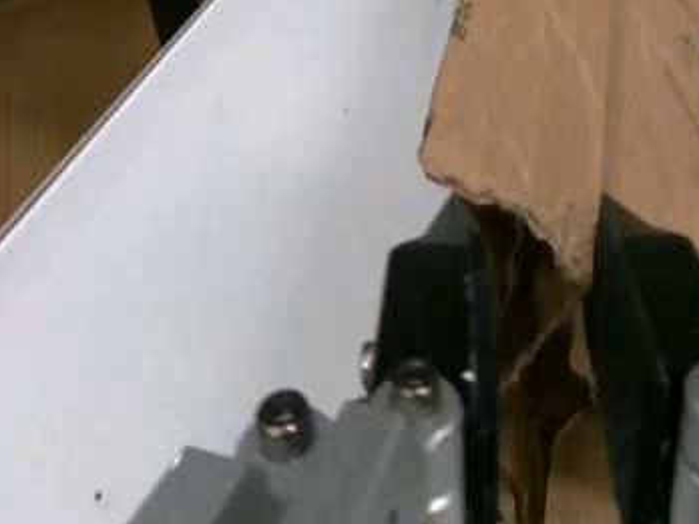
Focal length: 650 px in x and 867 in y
Q: Estimate depth: the spot at pixel (207, 45). Answer in a sentence.
A: The distance from the camera to the spot at pixel (207, 45) is 9.3 inches.
Q: Check whether the distance from the camera to the spot at pixel (350, 249) exceeds 13 inches.
A: Nope
Q: Please report the distance between the lens and the spot at pixel (13, 43). Answer in a sentence.
A: The spot at pixel (13, 43) has a depth from the camera of 63.5 inches.
Q: What's the depth of the spot at pixel (268, 356) in this frame? Answer in a sentence.
A: From the lens, the spot at pixel (268, 356) is about 6.5 inches away.
